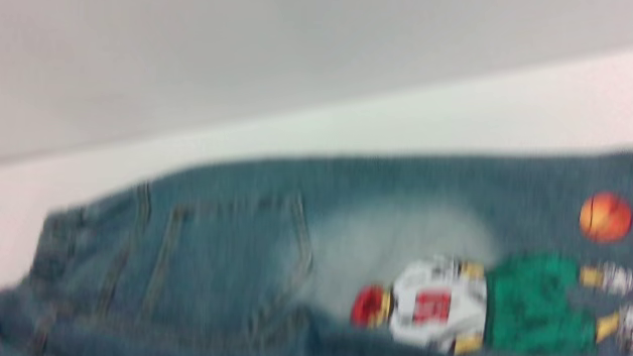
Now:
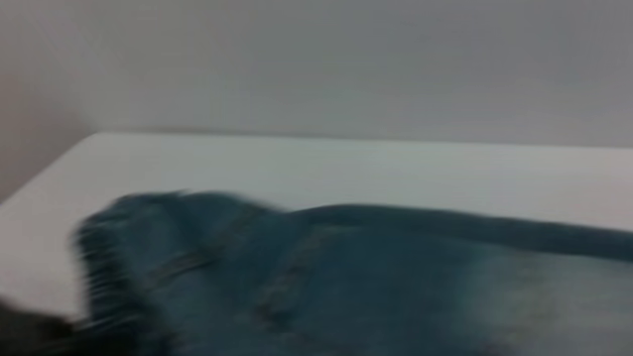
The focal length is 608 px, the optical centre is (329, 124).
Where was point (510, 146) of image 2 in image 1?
[298, 109]
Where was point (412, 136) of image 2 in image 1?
[225, 117]
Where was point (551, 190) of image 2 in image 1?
[329, 136]
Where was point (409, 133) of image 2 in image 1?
[222, 115]
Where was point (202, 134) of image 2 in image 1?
[37, 154]
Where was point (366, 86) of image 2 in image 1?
[176, 85]
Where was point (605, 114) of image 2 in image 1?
[353, 74]
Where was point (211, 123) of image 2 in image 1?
[43, 142]
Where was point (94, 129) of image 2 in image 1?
out of view
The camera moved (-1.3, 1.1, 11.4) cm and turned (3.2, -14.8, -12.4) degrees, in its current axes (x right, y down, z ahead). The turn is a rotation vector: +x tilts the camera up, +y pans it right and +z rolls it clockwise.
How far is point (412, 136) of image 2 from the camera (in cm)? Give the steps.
Same point in image 1: (225, 117)
Lens distortion: small
Corrected for the turn = (225, 117) rotated by (-3.2, 14.8, 12.4) degrees = (382, 146)
Parallax in x = 382 - 412 = -30 px
Pixels from centre = 382 - 329 = 53 px
Depth = (focal length × move right - pixels from centre × move ahead) / parallax = (608 × (-1.3) - 53 × 11.4) / (-30) = (-790.4 - 604.2) / (-30) = -1394.6 / (-30) = 46.5 cm
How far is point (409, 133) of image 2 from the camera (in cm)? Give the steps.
Same point in image 1: (222, 115)
Lens distortion: small
Corrected for the turn = (222, 115) rotated by (-3.2, 14.8, 12.4) degrees = (380, 143)
Parallax in x = 380 - 409 = -29 px
Pixels from centre = 380 - 329 = 51 px
Depth = (focal length × move right - pixels from centre × move ahead) / parallax = (608 × (-1.3) - 51 × 11.4) / (-29) = (-790.4 - 581.4) / (-29) = -1371.8 / (-29) = 47.3 cm
